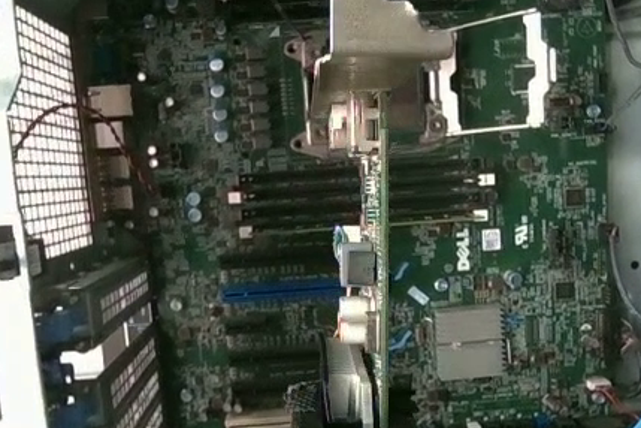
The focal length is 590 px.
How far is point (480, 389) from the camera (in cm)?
37.6
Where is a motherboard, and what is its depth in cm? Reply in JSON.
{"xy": [493, 285], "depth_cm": 36.8}
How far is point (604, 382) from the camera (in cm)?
37.3
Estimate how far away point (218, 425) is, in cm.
37.4
